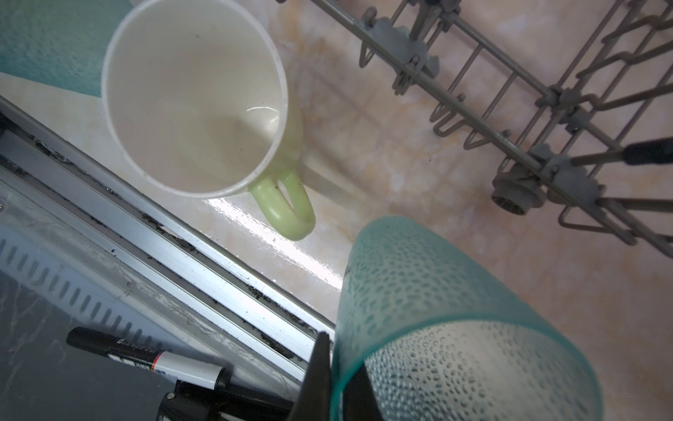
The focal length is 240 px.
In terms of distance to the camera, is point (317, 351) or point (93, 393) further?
point (93, 393)

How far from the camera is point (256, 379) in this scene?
8.80 inches

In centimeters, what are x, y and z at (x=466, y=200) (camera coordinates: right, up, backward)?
(11.5, 0.9, -20.5)

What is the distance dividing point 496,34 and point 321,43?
0.141 metres

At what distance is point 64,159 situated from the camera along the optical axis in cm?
21.1

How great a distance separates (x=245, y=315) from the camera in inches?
8.67

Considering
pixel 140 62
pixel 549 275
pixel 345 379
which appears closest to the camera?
pixel 345 379

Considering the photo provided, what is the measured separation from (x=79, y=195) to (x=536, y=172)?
34.8 cm

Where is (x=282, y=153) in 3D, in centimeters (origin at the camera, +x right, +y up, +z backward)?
(-2.6, 2.7, -11.5)

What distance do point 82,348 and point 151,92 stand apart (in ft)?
0.760

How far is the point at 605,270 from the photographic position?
20.9 cm

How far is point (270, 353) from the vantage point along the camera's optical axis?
0.730ft

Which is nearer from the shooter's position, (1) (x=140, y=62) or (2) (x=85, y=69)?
(1) (x=140, y=62)

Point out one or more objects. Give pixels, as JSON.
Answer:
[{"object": "teal tumbler", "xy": [455, 309]}]

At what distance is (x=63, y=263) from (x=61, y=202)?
53mm

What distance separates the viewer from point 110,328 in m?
0.221

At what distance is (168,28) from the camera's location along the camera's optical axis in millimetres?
108

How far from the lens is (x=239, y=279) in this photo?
218 mm
